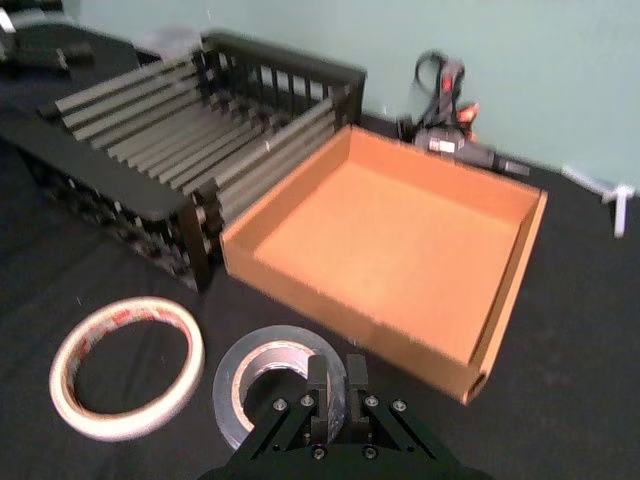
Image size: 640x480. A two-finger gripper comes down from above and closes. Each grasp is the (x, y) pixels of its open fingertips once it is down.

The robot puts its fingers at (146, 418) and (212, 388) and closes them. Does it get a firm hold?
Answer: No

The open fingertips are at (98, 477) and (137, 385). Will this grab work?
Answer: Yes

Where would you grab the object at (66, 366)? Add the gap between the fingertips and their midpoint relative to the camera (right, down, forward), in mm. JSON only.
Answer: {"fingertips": [[40, 421], [97, 386]], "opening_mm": 33, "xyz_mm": [-153, 95, 236]}

